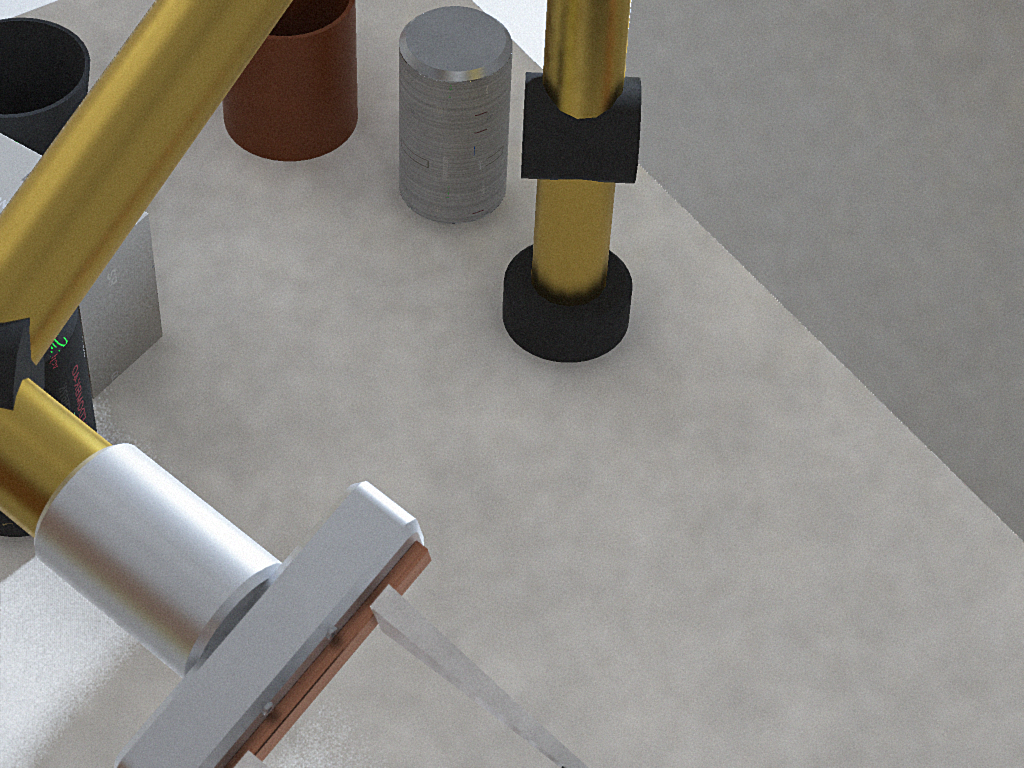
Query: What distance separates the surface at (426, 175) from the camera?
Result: Estimated at 1.37m.
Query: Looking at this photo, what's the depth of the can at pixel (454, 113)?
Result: I'd say 1.33m.
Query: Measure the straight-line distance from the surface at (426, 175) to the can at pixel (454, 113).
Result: Around 0.06m.
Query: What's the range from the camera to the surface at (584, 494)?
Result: The depth is 1.27m.
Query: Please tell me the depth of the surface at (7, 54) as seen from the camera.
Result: It's 1.41m away.
